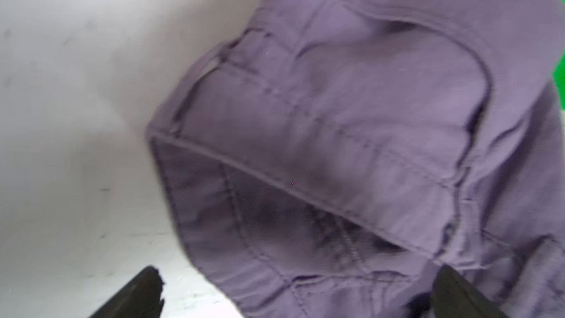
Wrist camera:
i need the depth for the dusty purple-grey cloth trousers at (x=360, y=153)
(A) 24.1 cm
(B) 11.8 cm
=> (B) 11.8 cm
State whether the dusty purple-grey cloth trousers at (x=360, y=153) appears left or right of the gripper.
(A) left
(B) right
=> (B) right
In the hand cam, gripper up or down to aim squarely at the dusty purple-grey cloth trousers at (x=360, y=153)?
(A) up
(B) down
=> (A) up
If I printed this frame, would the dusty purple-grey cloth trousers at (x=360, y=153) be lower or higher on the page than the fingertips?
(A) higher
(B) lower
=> (A) higher
